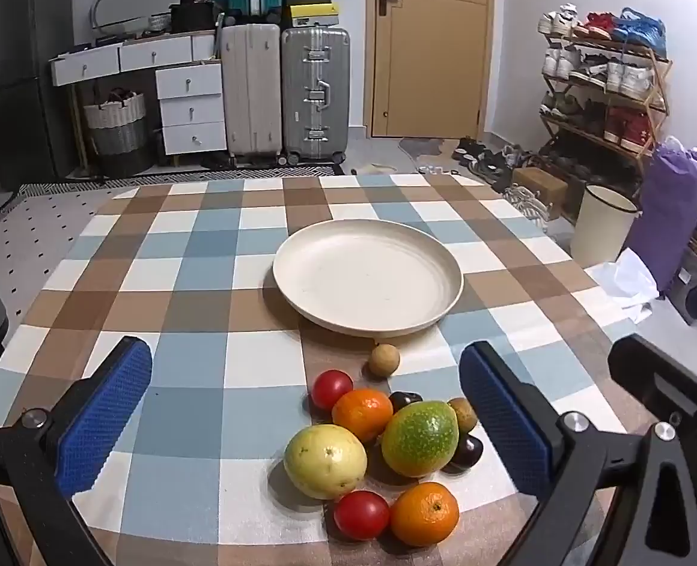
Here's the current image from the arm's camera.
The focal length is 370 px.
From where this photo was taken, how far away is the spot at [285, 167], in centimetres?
about 197.8 centimetres
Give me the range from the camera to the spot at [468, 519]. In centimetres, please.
about 20.2 centimetres
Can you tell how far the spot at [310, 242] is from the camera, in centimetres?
about 43.9 centimetres
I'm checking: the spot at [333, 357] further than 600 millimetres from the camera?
no
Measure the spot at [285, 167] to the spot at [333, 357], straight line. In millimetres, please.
about 1838 millimetres
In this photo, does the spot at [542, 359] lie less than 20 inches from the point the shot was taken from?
yes
